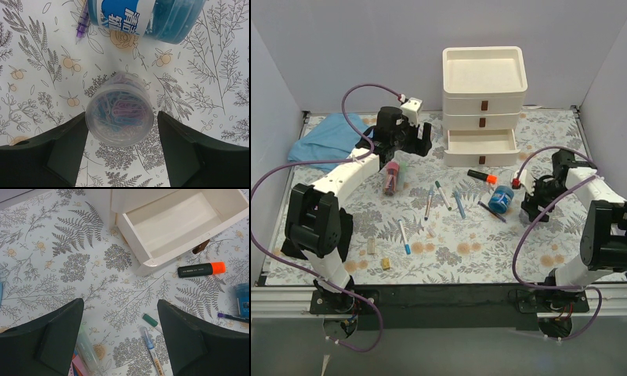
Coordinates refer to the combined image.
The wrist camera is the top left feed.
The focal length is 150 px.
Input: What distance separates the blue bottle seen at 148,16 from the camera (centimeters)? Roughly is fine.
Output: 10 centimetres
Input: What distance separates the purple pen seen at 83,22 from the camera (centimeters)? Roughly is fine.
Output: 14 centimetres
Input: What distance separates point 182,120 from the camera (centimeters)? Roughly is fine.
Output: 19 centimetres
Input: What distance separates point 214,108 from the camera (centimeters)? Roughly is fine.
Output: 18 centimetres
Input: What distance separates point 11,39 from the camera (centimeters)? Roughly is fine.
Output: 16 centimetres
Input: What distance separates point 9,36 from the camera (centimeters)? Roughly is fine.
Output: 16 centimetres
Input: how far between the blue bottle seen at 148,16 and point 195,140
(Unit: centimeters) Roughly is fine.
Output: 8 centimetres
Input: What's the z-distance of point 88,110 from the camera (centimeters)? Roughly is fine.
Output: 13 centimetres
